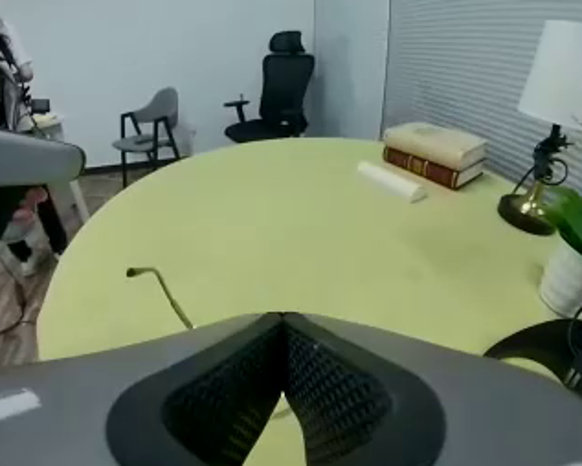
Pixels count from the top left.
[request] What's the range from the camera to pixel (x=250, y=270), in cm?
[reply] 39
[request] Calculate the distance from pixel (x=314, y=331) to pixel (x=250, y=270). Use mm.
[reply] 294
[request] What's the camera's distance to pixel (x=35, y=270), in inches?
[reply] 51
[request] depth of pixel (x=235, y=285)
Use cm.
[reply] 37
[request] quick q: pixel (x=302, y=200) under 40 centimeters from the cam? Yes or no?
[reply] No
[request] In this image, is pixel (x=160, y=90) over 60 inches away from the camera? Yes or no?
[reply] Yes
